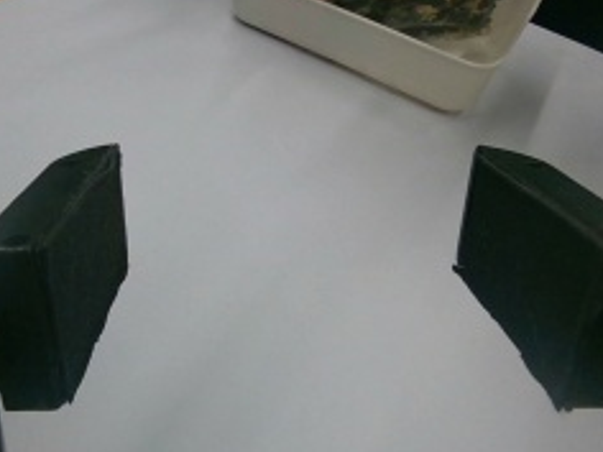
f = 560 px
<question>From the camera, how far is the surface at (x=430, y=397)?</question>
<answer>27.9 cm</answer>
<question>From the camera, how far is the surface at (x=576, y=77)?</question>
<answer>52.3 cm</answer>
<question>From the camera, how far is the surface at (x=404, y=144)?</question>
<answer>40.5 cm</answer>
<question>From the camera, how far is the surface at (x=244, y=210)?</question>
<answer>32.9 cm</answer>
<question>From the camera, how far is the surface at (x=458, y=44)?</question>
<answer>46.5 cm</answer>
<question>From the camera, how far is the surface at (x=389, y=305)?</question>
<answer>31.0 cm</answer>
